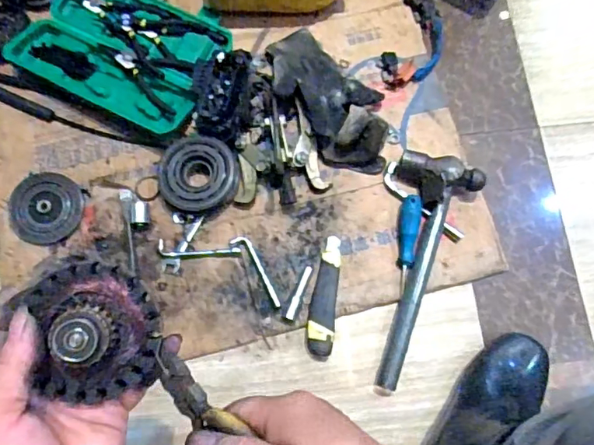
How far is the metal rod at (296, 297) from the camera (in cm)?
68.8
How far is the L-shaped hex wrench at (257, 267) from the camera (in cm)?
70.6
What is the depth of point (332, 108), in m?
0.702
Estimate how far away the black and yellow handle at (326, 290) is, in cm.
69.1
